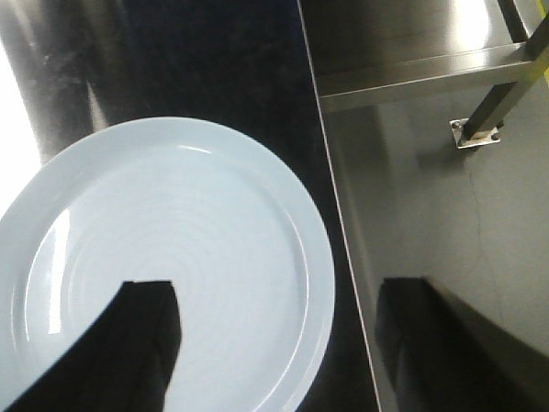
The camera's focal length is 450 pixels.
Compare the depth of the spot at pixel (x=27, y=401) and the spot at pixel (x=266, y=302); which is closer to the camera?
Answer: The spot at pixel (x=27, y=401).
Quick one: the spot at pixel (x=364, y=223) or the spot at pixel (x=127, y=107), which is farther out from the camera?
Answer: The spot at pixel (x=364, y=223).
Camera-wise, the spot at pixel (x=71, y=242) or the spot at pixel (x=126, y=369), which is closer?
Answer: The spot at pixel (x=126, y=369).
